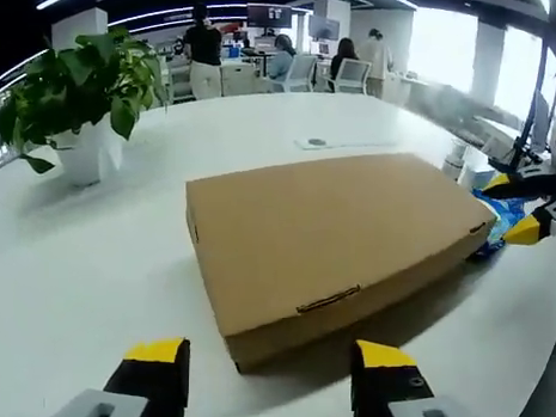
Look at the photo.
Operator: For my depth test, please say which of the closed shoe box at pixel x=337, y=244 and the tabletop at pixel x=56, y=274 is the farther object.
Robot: the tabletop
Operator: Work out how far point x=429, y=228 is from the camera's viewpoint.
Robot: 18.0 centimeters
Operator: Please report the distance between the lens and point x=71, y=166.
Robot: 36.2 centimeters
